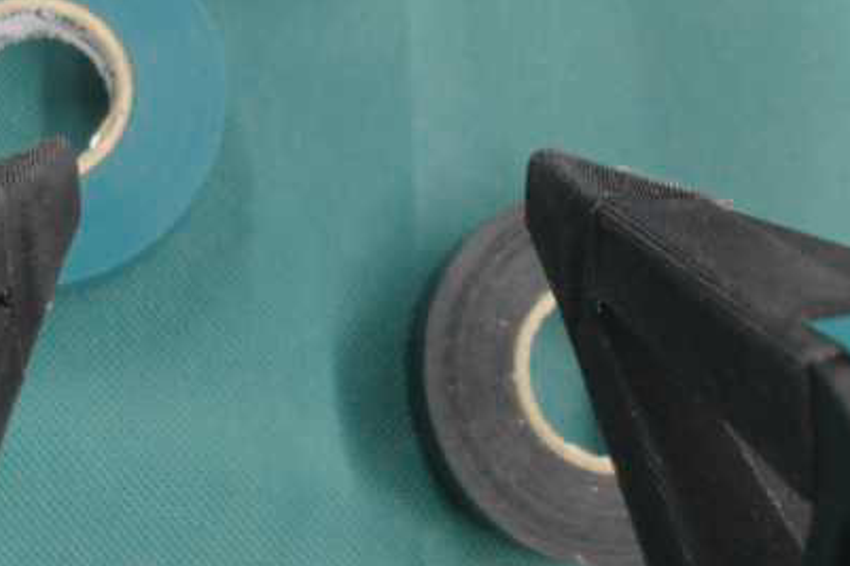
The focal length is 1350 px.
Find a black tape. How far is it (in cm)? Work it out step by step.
Pixel: (558, 507)
Endpoints: (453, 261), (555, 555)
Span in the image = √((555 - 453)² + (555 - 261)²) = 311 px
Physical span ≈ 5.5 cm
Depth = focal length · physical span / span in the image = 1350 · 5.5 / 311 = 23.9 cm
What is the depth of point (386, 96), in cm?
27.5
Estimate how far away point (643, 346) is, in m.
0.14
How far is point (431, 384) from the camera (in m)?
0.24
